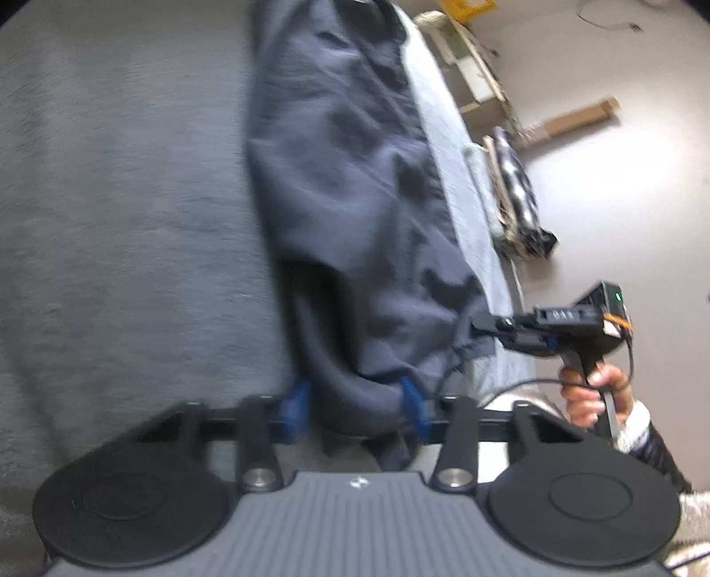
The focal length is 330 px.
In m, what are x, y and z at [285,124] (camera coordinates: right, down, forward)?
(-0.044, -0.120, 0.193)

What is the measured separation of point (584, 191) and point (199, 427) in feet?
6.77

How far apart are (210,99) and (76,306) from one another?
141 mm

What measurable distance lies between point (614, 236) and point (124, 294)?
81.18 inches

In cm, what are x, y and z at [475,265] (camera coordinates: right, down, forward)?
(18.6, -6.7, 49.4)

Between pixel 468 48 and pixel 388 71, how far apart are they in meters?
1.56

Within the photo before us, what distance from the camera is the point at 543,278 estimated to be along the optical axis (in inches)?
66.37

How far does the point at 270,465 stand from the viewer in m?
0.07

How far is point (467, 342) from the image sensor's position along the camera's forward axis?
331mm

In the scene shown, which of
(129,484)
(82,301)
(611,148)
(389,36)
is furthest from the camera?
(611,148)

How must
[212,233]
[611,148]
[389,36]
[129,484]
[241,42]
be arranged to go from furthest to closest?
[611,148], [389,36], [241,42], [212,233], [129,484]

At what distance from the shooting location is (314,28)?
0.23 meters

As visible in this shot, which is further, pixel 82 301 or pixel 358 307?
pixel 358 307

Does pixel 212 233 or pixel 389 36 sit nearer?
pixel 212 233

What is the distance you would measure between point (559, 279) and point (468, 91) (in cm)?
112.4

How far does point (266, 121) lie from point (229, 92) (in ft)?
0.11

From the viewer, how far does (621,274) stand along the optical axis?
142.9 centimetres

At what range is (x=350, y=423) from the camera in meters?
0.18

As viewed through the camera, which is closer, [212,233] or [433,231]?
[212,233]

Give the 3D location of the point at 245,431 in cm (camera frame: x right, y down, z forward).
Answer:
(-2.8, 3.2, 8.1)

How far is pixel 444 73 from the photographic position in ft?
4.61

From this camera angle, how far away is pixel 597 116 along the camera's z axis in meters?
1.31

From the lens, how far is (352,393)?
0.577 feet
